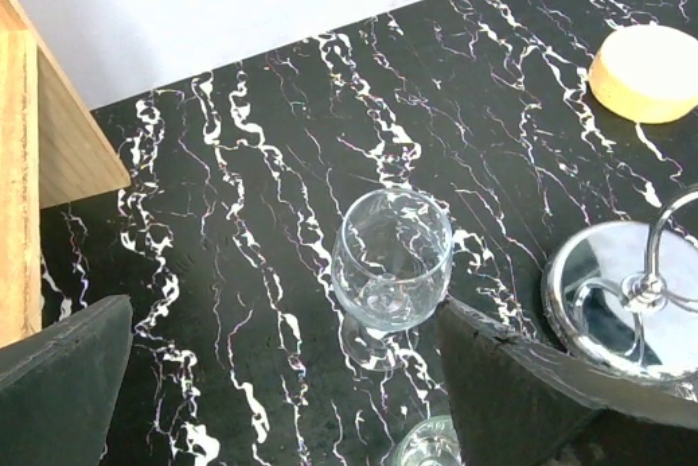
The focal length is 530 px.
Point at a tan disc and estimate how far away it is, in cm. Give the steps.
Position in the image: (651, 70)
Edges: (626, 117), (678, 30)
Apparent size = sqrt((678 - 626)**2 + (117 - 30)**2) = 101 px
True size ~ 10.7 cm
Depth = focal length * true size / apparent size = 530 * 10.7 / 101 = 56.1 cm
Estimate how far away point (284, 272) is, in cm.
51.1
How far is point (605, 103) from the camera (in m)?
0.556
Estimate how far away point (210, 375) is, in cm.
47.3
